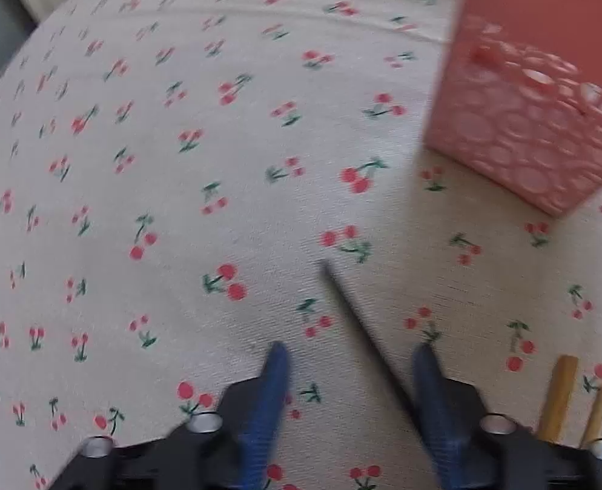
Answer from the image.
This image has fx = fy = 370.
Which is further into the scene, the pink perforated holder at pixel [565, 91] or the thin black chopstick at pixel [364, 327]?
the thin black chopstick
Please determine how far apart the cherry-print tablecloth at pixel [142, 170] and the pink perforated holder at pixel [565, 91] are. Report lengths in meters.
~0.162m
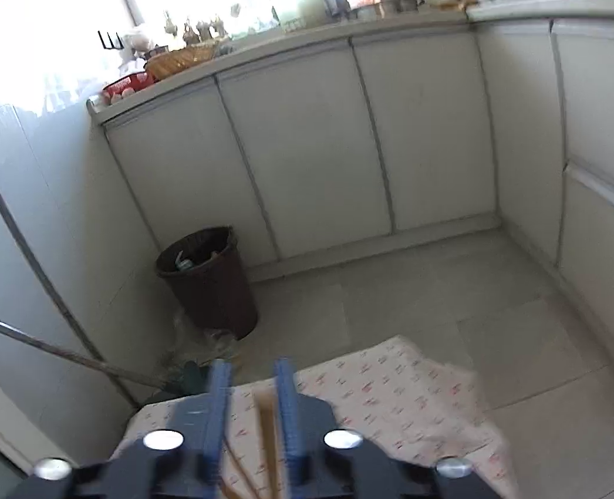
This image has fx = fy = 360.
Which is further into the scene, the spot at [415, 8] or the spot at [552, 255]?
the spot at [415, 8]
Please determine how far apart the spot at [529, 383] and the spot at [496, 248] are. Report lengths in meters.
~0.576m
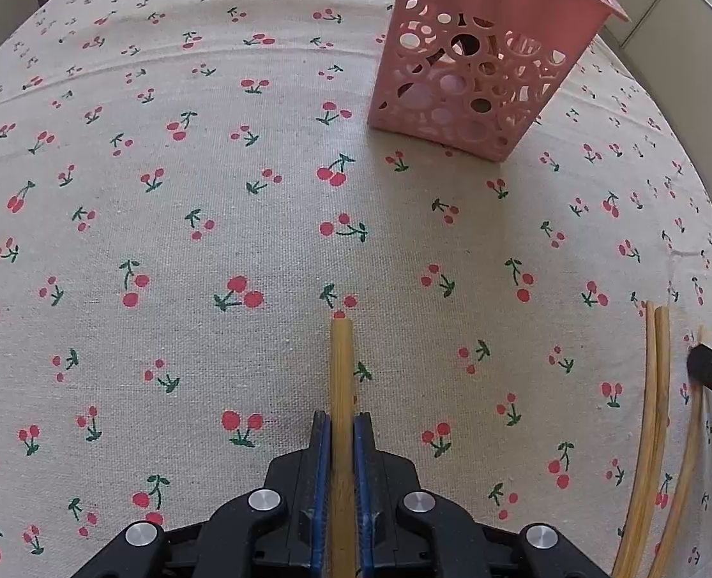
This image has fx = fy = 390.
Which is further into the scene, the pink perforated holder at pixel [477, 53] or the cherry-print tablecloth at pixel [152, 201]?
the cherry-print tablecloth
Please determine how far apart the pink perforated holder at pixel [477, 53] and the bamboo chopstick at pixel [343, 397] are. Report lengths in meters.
~0.132m
